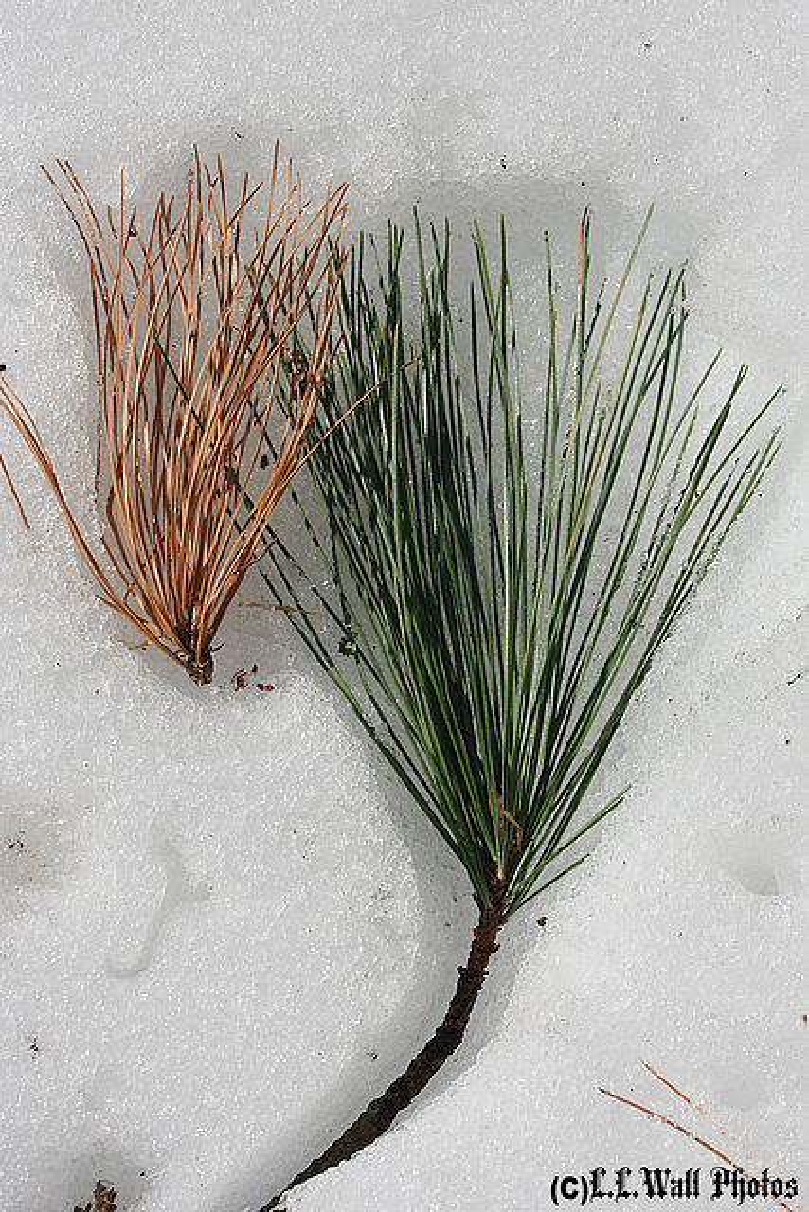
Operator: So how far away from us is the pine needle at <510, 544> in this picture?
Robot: Roughly 236 mm.
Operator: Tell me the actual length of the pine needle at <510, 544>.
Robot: Roughly 102 mm.
